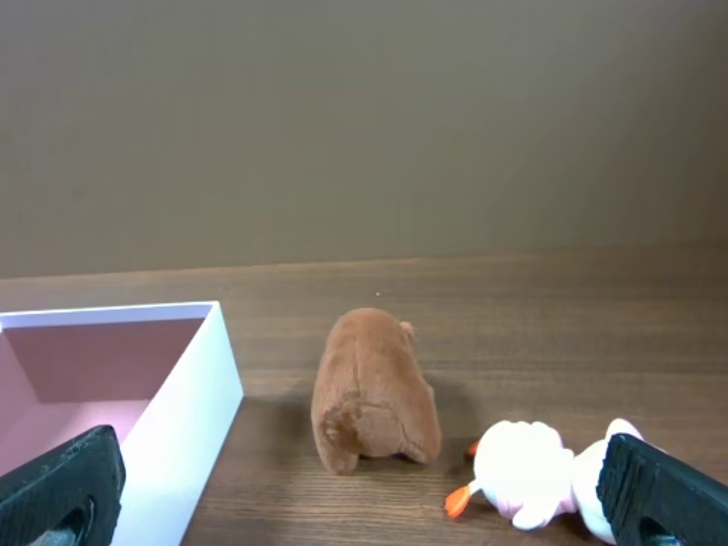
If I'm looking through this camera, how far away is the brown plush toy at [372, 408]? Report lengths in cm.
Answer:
29.9 cm
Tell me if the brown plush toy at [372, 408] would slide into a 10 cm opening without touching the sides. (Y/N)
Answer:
Y
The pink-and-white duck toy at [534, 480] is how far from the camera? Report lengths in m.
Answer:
0.264 m
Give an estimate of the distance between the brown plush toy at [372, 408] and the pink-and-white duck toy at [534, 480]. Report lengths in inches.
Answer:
3.9 in
